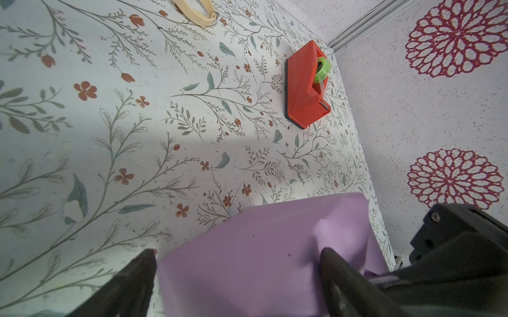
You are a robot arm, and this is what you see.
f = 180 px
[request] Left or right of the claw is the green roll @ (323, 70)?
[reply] right
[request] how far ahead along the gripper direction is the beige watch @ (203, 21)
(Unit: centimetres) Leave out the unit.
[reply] 25.0
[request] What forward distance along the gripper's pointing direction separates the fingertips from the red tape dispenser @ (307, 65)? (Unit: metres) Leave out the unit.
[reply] 0.323
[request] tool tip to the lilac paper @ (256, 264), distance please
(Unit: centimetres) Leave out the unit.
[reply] 1.1
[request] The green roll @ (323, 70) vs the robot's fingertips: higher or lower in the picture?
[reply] higher
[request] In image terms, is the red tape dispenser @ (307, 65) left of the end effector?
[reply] no
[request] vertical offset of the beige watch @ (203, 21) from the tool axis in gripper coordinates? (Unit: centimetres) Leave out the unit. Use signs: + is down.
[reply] -13.6
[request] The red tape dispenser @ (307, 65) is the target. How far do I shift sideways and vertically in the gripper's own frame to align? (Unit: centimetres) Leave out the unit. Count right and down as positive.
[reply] (14.0, -8.2)
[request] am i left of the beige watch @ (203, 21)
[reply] no
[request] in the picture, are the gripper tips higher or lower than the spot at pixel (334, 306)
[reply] higher
